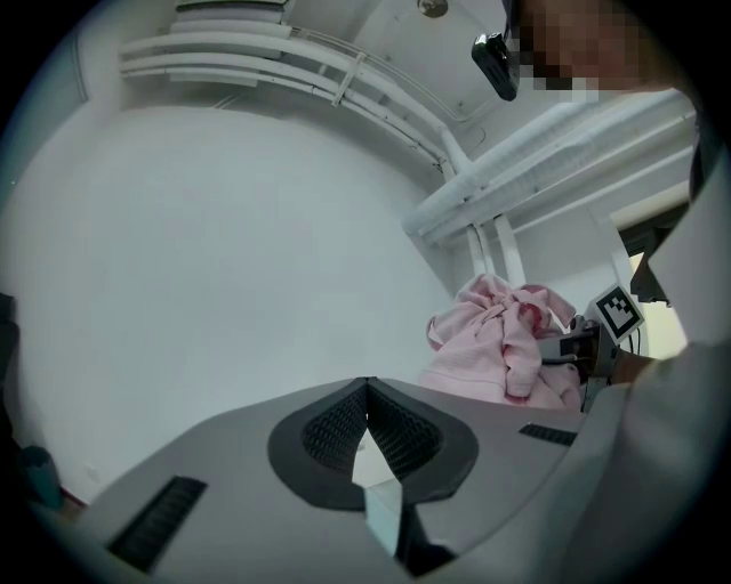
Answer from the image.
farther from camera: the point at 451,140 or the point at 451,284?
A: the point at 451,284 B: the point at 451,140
A

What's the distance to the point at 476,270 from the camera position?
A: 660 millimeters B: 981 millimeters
B

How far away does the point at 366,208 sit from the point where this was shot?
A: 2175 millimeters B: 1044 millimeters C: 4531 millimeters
B

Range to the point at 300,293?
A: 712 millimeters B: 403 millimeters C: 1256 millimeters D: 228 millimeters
A

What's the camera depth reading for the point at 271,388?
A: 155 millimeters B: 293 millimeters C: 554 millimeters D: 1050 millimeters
C

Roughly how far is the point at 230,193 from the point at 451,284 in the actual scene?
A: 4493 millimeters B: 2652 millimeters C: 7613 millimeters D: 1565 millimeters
D

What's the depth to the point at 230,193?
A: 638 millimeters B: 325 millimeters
A

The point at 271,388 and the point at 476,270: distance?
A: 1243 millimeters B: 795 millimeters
A

